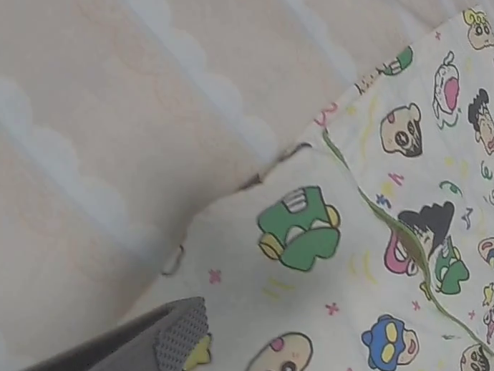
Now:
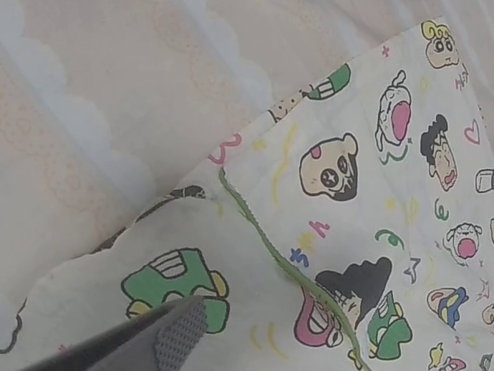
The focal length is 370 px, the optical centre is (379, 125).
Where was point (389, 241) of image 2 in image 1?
[450, 189]
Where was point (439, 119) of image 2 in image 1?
[482, 92]
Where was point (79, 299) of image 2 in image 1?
[224, 231]
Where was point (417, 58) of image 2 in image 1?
[462, 41]
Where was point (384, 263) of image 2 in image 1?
[448, 206]
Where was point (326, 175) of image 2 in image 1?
[399, 136]
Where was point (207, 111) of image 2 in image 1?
[311, 85]
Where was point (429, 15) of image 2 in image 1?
[468, 4]
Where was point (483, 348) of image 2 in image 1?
out of view
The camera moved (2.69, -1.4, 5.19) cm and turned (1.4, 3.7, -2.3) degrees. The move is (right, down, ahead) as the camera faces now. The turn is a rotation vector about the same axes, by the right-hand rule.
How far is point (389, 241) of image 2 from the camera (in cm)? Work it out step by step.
In image 1: (450, 189)
Lens distortion: small
Corrected for the turn = (450, 189) rotated by (-1.4, -3.7, 2.3) degrees = (423, 200)
Disparity in y = 200 - 241 = -41 px
Pixels from centre = 200 - 125 = 75 px
Depth = (focal length · move down - pixels from centre · move ahead) / disparity = (370 · (-1.4) - 75 · 5.19) / (-41) = (-518 - 389.25) / (-41) = -907.25 / (-41) = 22.1 cm
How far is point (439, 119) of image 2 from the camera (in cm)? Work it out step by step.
In image 1: (482, 92)
Lens distortion: small
Corrected for the turn = (482, 92) rotated by (-1.4, -3.7, 2.3) degrees = (458, 105)
Disparity in x = 458 - 439 = 19 px
Pixels from centre = 458 - 379 = 79 px
Depth = (focal length · move right - pixels from centre · move ahead) / disparity = (370 · 2.69 - 79 · 5.19) / 19 = (995.3 - 410.01) / 19 = 585.29 / 19 = 30.8 cm
